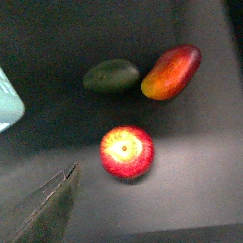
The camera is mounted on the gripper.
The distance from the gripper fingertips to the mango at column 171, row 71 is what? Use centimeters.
Around 25.4 cm.
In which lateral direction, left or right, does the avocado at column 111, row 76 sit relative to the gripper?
Left.
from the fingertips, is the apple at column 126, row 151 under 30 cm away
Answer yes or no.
Yes.
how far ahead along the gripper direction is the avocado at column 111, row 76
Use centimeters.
Around 25.0 cm.
